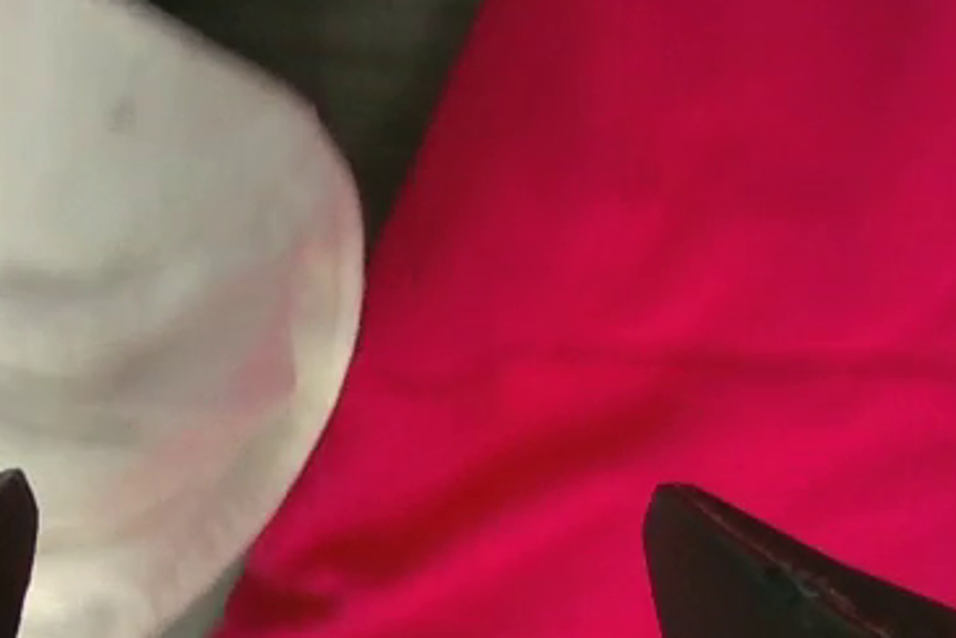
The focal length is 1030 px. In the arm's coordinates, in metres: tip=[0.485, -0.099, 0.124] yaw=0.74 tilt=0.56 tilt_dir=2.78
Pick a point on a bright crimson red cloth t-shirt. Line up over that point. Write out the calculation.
Bright crimson red cloth t-shirt: at (801, 212)
Where the gripper would land: (466, 300)
Gap right in the picture ≈ 0.069 m
Gap up in the picture ≈ 0.026 m
Picture right, in the arm's axes = (cos(yaw), sin(yaw)) = (cos(0.74), sin(0.74)) = (0.738, 0.674)
Picture up, in the arm's axes = (-sin(yaw), cos(yaw)) = (-0.674, 0.738)
Move = gap right × picture right + gap up × picture up = 0.069 × (0.738, 0.674) + 0.026 × (-0.674, 0.738) = (0.033, 0.066) m
Target = tip + move = (0.485, -0.099) + (0.033, 0.066) = (0.518, -0.033) m
Distance to move = √(0.033² + 0.066²) = 0.074 m
Already lined up (within 0.02 m)? 0.074 ≥ 0.02, so no
